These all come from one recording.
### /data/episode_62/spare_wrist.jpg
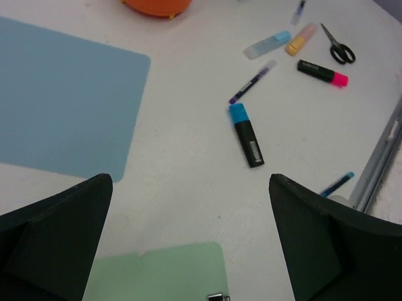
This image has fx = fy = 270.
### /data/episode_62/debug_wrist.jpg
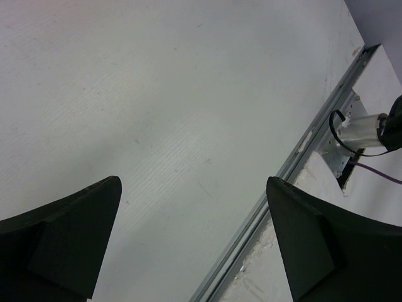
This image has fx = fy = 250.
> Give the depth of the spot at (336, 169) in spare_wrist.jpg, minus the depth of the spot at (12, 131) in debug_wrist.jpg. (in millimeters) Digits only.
191
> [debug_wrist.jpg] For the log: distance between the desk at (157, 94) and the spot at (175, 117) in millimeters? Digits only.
39
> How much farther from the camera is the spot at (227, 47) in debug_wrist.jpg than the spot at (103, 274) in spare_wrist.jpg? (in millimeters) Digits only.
101
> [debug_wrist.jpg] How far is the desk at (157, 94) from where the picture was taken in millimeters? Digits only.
333
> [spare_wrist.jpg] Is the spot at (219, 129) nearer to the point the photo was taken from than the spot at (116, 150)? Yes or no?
no
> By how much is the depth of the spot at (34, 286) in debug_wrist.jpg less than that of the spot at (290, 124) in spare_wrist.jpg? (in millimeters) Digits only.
378
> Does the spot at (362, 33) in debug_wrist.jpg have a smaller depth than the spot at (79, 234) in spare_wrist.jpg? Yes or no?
no
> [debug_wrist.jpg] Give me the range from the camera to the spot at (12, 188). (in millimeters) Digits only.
251
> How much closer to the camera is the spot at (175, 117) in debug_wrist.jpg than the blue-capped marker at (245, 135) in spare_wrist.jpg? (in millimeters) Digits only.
58
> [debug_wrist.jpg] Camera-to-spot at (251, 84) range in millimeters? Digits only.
417
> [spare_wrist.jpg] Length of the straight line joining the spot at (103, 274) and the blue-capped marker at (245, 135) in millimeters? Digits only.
265
